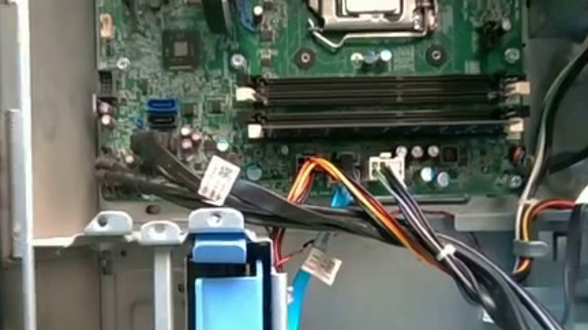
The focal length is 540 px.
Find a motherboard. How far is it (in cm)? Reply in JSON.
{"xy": [273, 33], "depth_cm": 30.9}
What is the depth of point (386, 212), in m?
0.26
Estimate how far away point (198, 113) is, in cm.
31.0
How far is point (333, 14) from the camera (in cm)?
30.5
